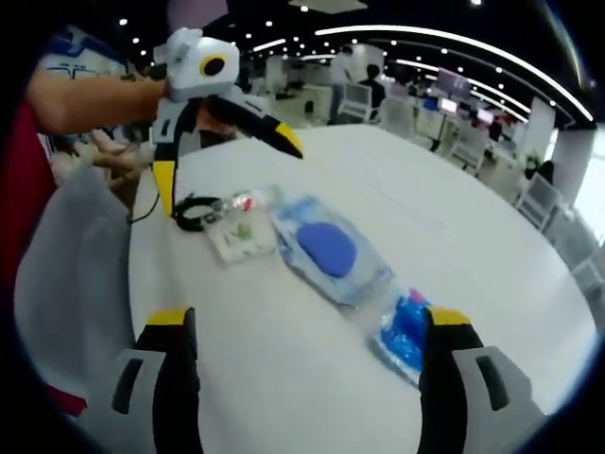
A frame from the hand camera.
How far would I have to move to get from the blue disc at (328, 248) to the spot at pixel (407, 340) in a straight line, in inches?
around 7.2 inches
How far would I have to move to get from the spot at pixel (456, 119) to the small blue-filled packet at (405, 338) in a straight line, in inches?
around 135.2 inches
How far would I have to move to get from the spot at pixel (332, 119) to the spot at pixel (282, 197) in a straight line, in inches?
around 143.2 inches
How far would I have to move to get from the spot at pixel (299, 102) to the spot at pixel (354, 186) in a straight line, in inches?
around 201.7 inches
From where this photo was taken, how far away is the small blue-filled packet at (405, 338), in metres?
around 0.199 metres
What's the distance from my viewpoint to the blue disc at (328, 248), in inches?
around 12.2 inches
